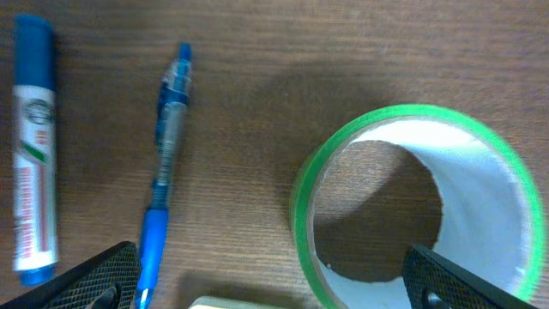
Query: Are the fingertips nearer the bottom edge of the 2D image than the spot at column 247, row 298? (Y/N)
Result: N
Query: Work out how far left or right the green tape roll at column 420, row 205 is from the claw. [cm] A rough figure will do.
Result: 8 centimeters to the right
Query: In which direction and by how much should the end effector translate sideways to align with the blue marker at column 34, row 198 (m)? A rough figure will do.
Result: 0.12 meters to the left
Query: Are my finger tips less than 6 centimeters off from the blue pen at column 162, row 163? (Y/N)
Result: N
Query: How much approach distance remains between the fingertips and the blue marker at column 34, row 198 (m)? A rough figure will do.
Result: 0.04 meters
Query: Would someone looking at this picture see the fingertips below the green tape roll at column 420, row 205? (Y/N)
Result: Y
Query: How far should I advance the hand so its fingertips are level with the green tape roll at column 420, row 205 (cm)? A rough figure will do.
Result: 5 centimeters
